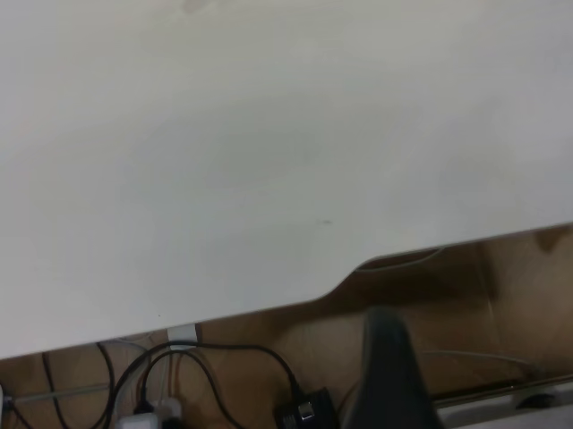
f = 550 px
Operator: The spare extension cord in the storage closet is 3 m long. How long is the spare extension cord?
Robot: 3 m
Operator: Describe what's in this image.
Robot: A mostly bare white tabletop with a notch in its edge, with black cables, a small black box and a blurry dark shape over a brown floor below.
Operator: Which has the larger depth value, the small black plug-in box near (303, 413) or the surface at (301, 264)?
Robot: The small black plug-in box near (303, 413)
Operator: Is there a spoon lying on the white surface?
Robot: No, there's no spoon on it.
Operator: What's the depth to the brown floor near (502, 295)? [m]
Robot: 1.28 meters
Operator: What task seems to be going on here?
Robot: No clear task is visible; the camera is just looking down past the edge of a white surface.
